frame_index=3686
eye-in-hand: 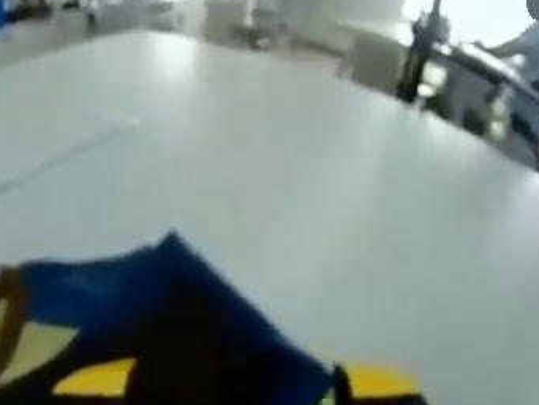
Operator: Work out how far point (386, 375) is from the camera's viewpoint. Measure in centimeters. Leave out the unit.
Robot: 8.8
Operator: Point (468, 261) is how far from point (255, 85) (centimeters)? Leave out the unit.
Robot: 41.8
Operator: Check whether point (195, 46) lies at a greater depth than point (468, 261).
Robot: yes
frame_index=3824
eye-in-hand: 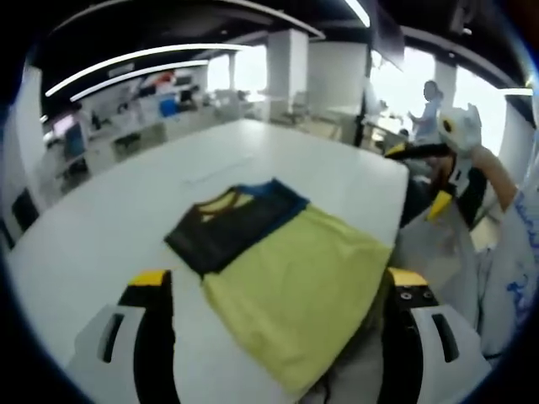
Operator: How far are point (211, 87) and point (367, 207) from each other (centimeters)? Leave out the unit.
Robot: 571.7
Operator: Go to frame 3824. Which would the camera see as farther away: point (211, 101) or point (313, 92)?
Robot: point (313, 92)
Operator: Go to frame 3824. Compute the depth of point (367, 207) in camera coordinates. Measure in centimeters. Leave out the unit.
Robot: 45.4
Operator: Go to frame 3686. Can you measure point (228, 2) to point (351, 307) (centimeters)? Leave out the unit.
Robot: 362.5
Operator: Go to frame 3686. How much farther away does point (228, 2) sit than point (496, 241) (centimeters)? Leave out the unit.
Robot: 277.7
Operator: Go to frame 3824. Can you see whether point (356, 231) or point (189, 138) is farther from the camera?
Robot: point (189, 138)
